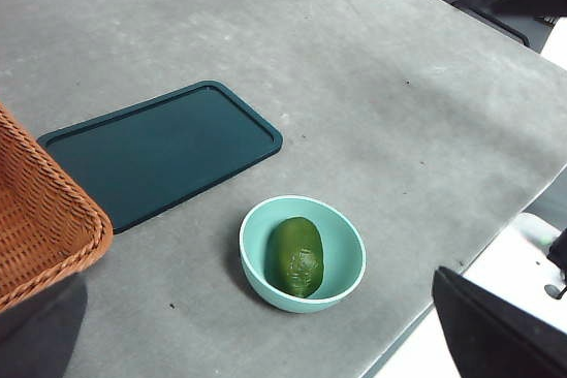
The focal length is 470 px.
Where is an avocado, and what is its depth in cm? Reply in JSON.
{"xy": [295, 256], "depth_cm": 44.0}
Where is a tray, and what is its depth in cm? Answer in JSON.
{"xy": [162, 152], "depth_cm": 56.8}
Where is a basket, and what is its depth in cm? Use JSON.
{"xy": [11, 232], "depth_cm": 44.6}
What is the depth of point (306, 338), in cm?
43.5
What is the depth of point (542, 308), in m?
0.505
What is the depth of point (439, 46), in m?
0.908
